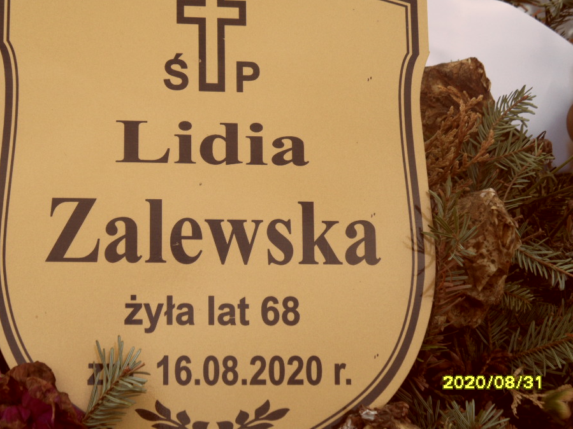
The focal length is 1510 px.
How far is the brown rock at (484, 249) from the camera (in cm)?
76.5
